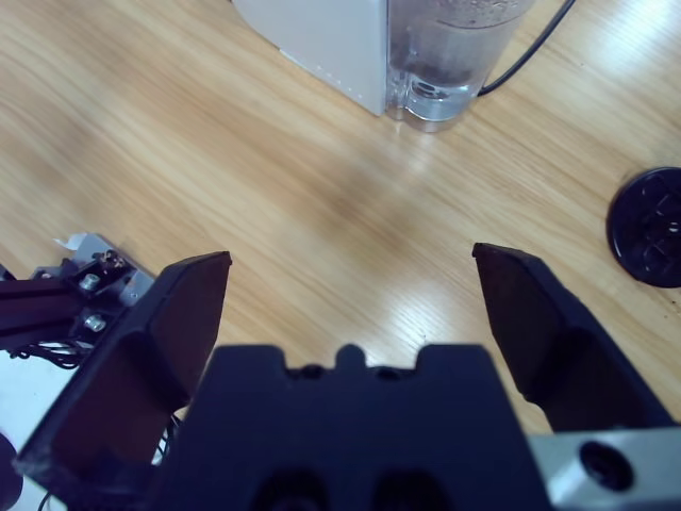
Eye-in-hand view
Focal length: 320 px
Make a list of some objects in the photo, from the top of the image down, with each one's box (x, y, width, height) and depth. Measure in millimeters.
1. white coffee machine: [233, 0, 301, 131]; 210 mm
2. black round plastic lid: [607, 167, 74, 120]; 283 mm

